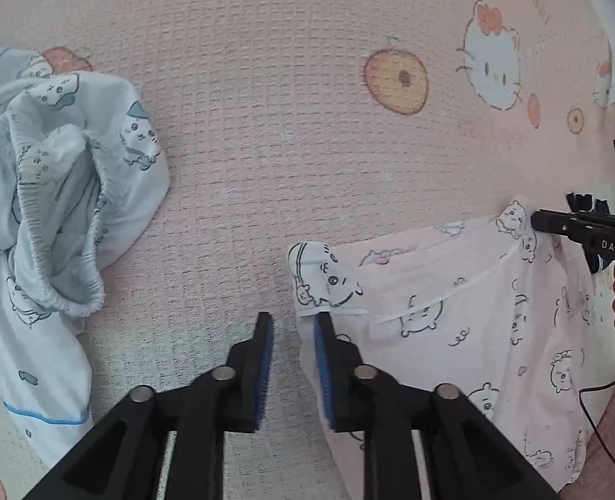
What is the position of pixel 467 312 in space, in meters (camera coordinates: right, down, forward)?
(0.105, 0.041, 0.153)

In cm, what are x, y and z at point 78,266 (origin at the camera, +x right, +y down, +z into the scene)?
(-11.2, 0.8, 9.8)

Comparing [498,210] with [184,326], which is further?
[498,210]

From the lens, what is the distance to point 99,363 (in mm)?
100

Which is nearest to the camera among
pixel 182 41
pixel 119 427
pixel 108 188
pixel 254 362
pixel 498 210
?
pixel 119 427

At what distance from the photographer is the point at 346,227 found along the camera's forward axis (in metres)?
0.161

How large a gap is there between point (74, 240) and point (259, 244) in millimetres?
102

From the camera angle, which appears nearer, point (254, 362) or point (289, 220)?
point (254, 362)

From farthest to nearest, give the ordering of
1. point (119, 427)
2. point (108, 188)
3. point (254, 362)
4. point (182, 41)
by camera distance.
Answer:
point (182, 41) → point (108, 188) → point (254, 362) → point (119, 427)

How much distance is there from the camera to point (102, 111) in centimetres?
10.3

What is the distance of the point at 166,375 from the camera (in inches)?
4.32

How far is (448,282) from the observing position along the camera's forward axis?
0.155 m

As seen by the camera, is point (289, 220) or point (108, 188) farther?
point (289, 220)

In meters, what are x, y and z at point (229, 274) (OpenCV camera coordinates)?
(-0.040, 0.013, 0.136)

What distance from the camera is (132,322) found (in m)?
0.114

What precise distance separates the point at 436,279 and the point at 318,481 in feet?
0.444

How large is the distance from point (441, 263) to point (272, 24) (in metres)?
0.213

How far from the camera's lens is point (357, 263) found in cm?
14.5

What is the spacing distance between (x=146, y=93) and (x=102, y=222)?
89 mm

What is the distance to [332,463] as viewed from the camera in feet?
0.366

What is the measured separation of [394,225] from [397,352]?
0.080 m

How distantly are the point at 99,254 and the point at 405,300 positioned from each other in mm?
169

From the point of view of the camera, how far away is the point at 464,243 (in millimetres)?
177
